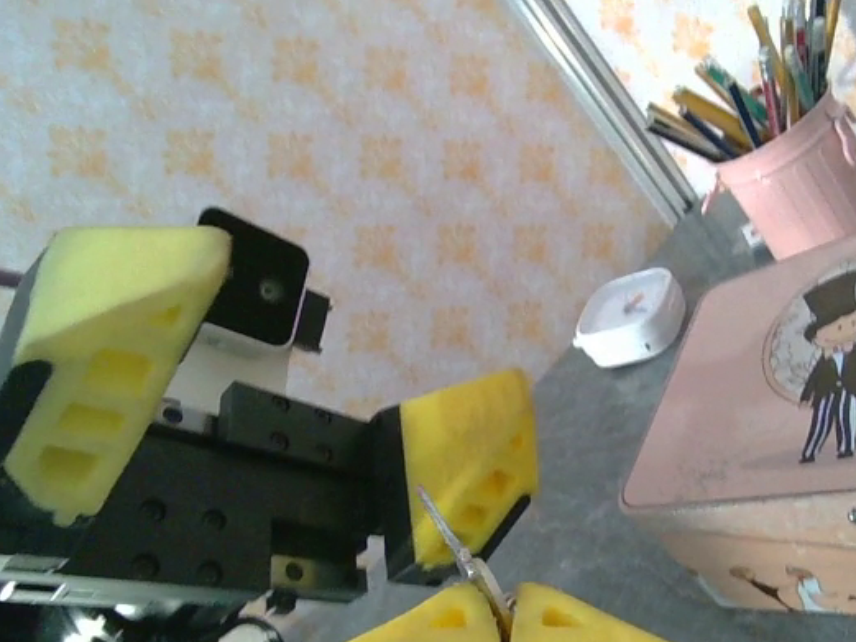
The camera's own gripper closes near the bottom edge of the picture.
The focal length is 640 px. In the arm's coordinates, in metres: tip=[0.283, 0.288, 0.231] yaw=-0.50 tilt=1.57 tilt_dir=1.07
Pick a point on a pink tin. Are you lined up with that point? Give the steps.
Pink tin: pixel (832, 399)
Going straight down, the gripper lands: below the picture
Gap right in the picture ~ 0.071 m
Gap up in the picture ~ 0.169 m
Picture right, in the arm's axes = (cos(yaw), sin(yaw)) = (cos(-0.50), sin(-0.50)) = (0.878, -0.479)
Picture up, in the arm's axes = (-sin(yaw), cos(yaw)) = (0.479, 0.878)
Move = gap right * picture right + gap up * picture up = 0.071 * (0.878, -0.479) + 0.169 * (0.479, 0.878) = (0.143, 0.114) m
Goal = tip + move = (0.283, 0.288) + (0.143, 0.114) = (0.426, 0.402) m
Length of the move = sqrt(0.143**2 + 0.114**2) = 0.183 m
Lined up (within 0.02 m)? 0.183 >= 0.02, so no
